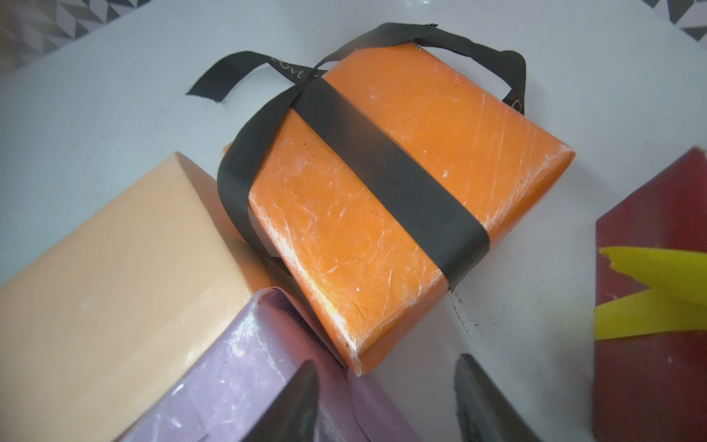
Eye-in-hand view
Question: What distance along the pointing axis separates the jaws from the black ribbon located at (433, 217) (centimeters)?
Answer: about 4.4 cm

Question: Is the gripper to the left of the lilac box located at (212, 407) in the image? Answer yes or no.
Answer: no

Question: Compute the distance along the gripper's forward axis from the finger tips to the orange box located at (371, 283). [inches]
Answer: about 1.0 in

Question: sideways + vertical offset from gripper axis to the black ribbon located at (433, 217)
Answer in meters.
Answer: right: 0.032 m, up: 0.039 m

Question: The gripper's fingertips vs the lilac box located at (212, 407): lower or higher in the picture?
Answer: higher

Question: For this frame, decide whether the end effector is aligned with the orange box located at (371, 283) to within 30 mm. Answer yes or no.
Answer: yes

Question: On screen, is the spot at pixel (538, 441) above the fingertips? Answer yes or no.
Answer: no

